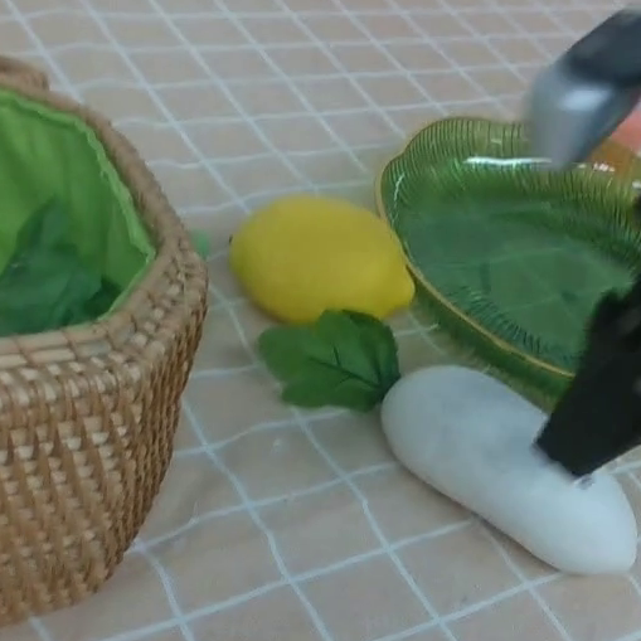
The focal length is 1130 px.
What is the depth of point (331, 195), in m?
0.697
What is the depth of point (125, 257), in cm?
41.7
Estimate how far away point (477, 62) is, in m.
0.894
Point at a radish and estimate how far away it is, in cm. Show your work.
Location: (462, 426)
Opposite edges: (288, 326), (636, 542)
Apparent size = sqrt((636 - 288)^2 + (542 - 326)^2) = 410 px
True size: about 18.8 cm
Distance = focal length * true size / apparent size = 1130 * 18.8 / 410 = 51.8 cm
